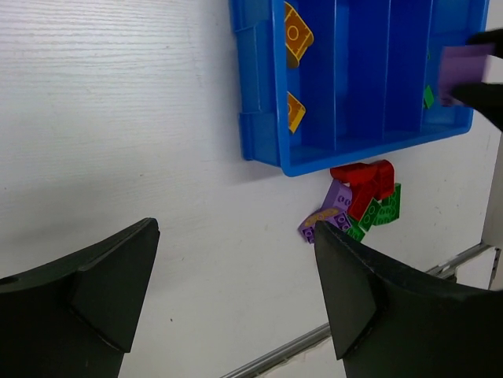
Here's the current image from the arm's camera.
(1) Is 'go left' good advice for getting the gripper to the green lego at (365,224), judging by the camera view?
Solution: no
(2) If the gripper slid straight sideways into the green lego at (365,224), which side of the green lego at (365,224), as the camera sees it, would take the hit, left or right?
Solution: left
